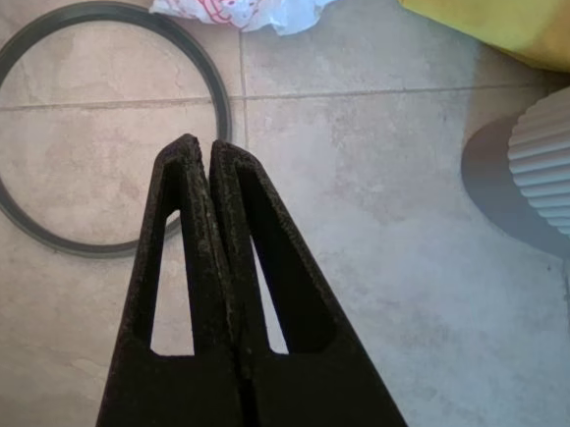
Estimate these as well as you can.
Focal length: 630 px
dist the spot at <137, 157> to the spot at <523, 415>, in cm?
The distance is about 44.5 cm.
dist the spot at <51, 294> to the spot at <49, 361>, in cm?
The distance is about 6.4 cm.
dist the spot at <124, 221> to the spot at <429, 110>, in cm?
The distance is about 31.9 cm.
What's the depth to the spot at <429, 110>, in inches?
The depth is 25.6 in.
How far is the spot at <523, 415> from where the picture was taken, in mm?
Roughly 659 mm from the viewpoint.
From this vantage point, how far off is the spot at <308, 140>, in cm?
Estimated at 63.0 cm.
